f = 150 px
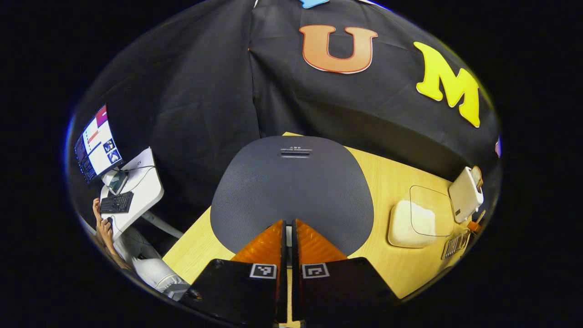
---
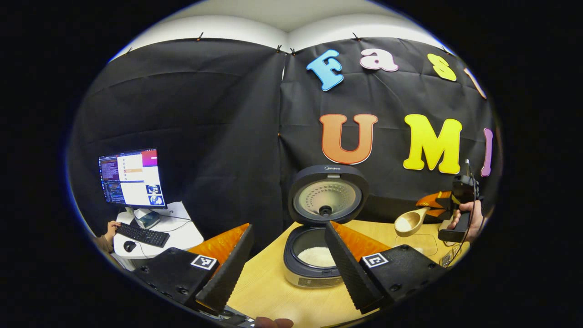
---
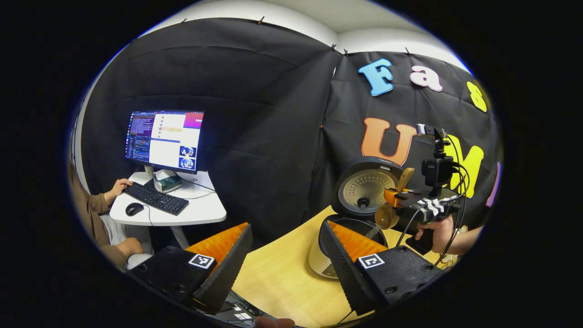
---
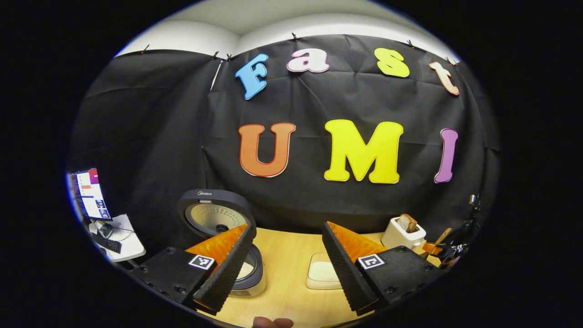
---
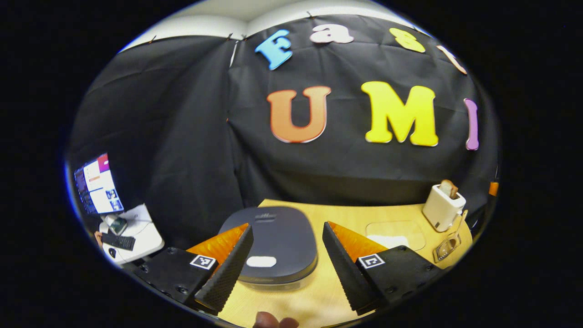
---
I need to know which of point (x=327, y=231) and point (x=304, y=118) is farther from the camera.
point (x=304, y=118)
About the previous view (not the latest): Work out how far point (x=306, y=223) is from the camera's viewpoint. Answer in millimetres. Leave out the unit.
650
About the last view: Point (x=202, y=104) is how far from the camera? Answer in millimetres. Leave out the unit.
664
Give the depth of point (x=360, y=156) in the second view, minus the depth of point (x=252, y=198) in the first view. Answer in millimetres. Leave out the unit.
503
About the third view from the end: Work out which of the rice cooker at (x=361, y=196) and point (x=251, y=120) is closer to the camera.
rice cooker at (x=361, y=196)
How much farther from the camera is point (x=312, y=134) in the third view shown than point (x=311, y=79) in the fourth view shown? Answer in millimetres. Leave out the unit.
370
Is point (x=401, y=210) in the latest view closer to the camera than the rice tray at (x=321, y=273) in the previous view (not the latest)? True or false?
false
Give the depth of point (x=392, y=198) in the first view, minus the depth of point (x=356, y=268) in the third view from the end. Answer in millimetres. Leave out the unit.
283
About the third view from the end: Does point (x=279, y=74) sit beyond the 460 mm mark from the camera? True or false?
true
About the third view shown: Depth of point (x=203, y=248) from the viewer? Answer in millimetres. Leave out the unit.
80
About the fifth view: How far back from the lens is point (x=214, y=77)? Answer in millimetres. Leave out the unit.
659
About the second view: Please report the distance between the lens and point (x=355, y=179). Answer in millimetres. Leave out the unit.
322
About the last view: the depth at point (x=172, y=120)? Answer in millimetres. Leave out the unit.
566
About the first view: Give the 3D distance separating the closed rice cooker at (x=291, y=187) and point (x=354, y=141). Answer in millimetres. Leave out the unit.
475
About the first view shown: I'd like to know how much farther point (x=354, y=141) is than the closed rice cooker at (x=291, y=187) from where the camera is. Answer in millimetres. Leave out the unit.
372
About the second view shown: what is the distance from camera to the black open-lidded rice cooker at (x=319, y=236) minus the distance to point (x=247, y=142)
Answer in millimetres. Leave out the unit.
-434
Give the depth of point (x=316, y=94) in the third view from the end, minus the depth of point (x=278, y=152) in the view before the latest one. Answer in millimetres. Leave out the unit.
192
